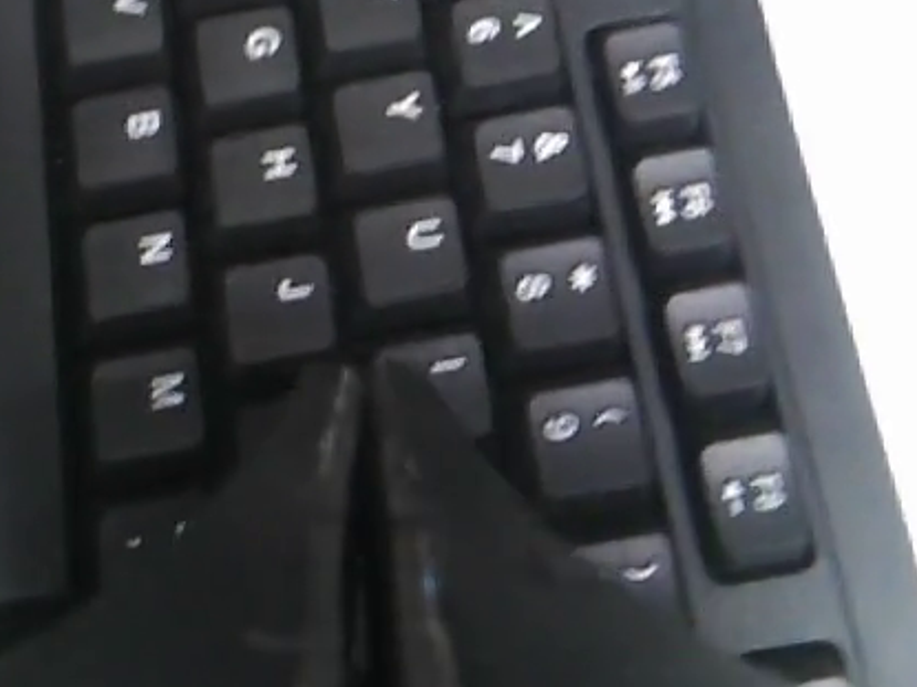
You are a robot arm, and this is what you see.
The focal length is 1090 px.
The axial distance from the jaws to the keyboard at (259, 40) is 58 millimeters.
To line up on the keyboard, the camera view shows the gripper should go up.
